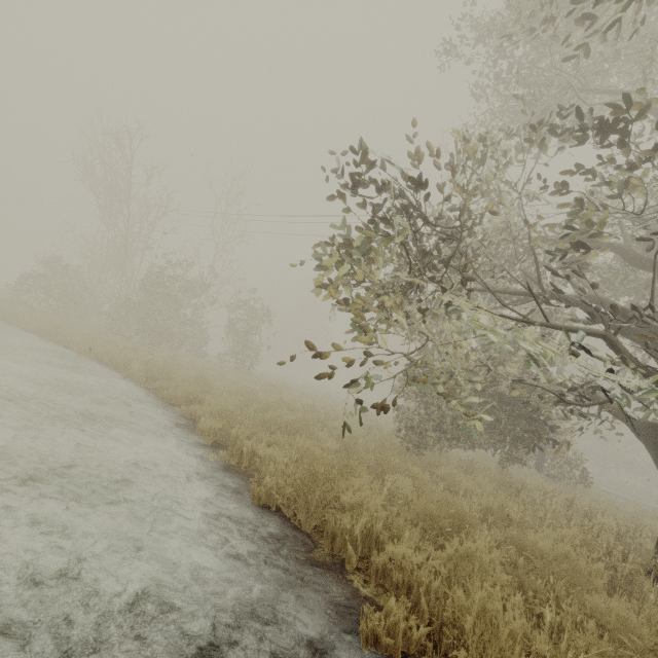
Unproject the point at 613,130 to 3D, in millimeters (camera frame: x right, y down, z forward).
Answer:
(3350, -2344, 3877)

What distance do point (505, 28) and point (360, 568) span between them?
38.1 ft

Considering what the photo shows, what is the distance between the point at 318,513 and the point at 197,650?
1922 mm

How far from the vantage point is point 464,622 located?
7.87 feet

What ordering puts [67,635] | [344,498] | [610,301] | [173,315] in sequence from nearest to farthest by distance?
[67,635]
[344,498]
[610,301]
[173,315]

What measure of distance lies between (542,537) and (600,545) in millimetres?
837

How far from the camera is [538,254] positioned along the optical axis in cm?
776

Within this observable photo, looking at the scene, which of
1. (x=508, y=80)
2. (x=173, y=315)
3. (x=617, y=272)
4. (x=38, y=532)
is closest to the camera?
(x=38, y=532)

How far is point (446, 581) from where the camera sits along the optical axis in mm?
3619

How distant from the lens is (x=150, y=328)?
17562 mm

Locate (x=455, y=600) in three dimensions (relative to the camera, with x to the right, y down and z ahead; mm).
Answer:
(939, 2012, 2434)

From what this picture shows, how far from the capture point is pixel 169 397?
327 inches

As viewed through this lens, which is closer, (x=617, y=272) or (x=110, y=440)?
(x=110, y=440)

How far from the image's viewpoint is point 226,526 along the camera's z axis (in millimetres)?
3613

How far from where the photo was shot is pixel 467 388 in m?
5.29

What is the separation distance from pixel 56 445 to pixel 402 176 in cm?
594

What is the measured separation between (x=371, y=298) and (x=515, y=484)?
723 cm

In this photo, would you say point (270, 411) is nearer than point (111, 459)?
No

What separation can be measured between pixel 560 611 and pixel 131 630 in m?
3.74

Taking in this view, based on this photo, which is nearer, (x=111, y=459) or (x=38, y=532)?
(x=38, y=532)

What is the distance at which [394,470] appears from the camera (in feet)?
20.9

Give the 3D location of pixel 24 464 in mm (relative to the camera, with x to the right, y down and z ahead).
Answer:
(-3621, 1606, 3908)
